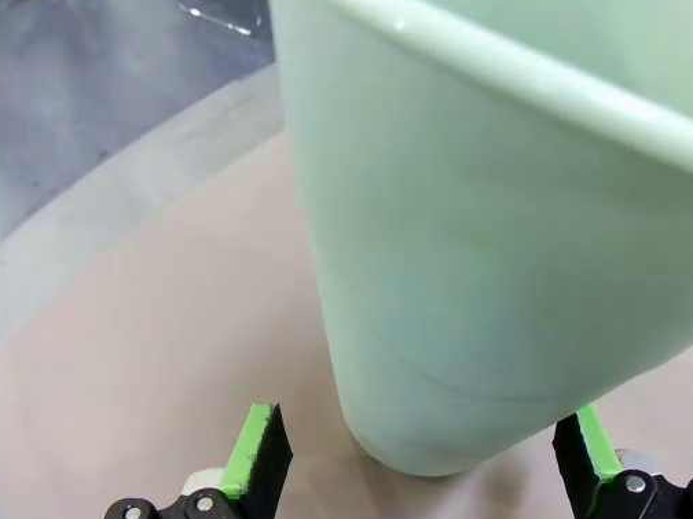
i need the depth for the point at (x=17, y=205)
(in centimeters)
Around 123.2 cm.
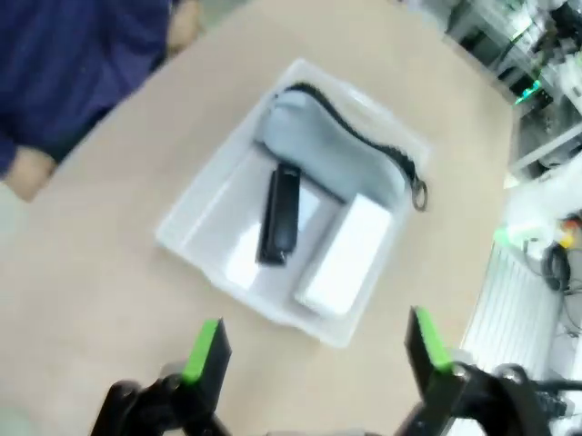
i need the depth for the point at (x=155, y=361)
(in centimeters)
Around 31.5 cm.
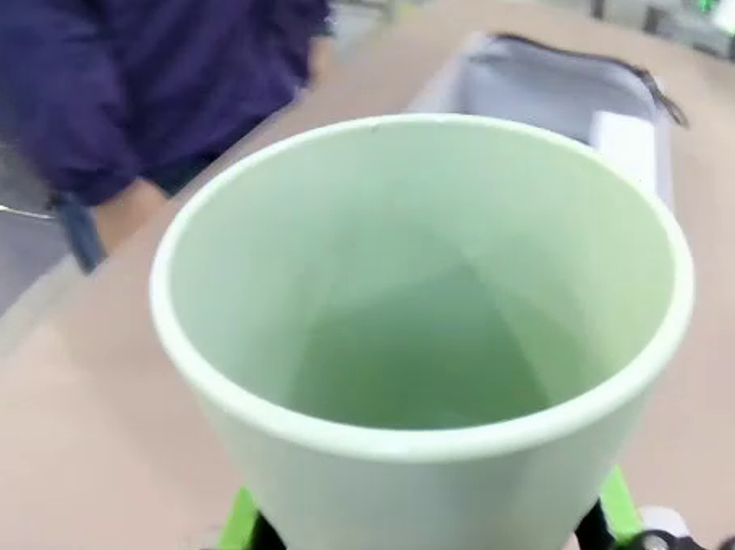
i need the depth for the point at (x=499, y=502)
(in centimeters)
Around 6.8 cm.
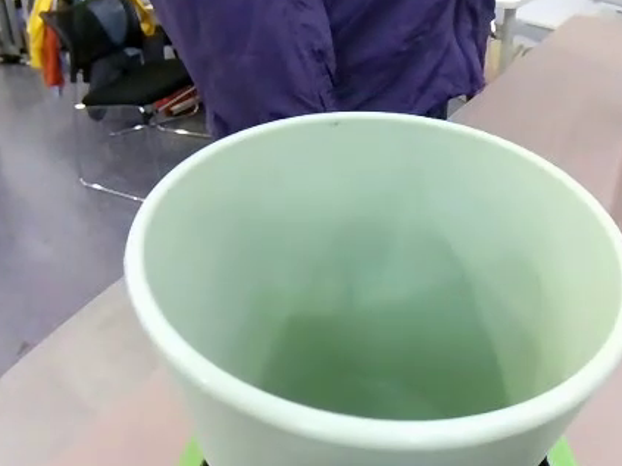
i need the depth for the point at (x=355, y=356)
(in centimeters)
Around 14.2 cm.
